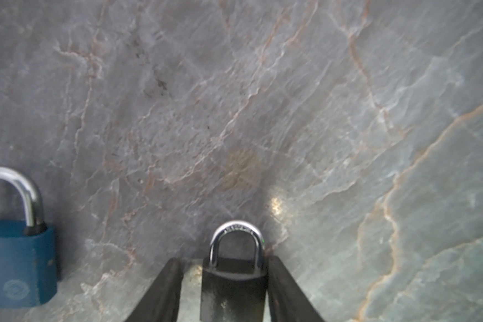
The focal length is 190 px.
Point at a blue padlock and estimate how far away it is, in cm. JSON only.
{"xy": [10, 264], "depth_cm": 8.4}
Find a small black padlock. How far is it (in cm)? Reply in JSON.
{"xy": [231, 296], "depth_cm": 8.7}
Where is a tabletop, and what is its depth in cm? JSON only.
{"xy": [238, 100], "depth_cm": 8.5}
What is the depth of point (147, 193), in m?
0.093
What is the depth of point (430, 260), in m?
0.097
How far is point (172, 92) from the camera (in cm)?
8.5
